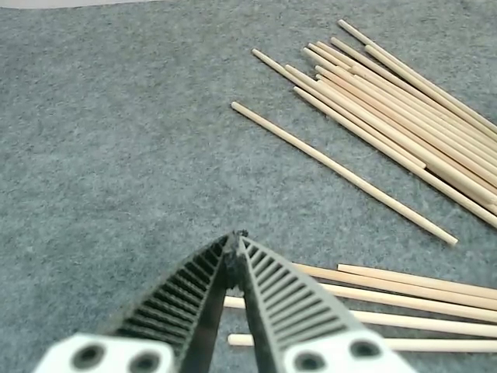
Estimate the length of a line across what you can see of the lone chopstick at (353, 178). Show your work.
Actual span ≈ 19.5 cm
Endpoints: (232, 102), (455, 243)
Span in the image = √((455 - 232)² + (243 - 102)²) = 264 px
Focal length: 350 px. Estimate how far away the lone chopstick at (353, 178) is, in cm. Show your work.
Depth = focal length · actual span / span in the image = 350 · 19.5 / 264 = 25.9 cm
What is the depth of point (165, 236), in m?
0.235
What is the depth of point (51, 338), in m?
0.203
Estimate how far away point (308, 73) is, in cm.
32.1
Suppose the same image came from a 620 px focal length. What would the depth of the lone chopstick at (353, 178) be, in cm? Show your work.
Depth = focal length · actual span / span in the image = 620 · 19.5 / 264 = 45.8 cm
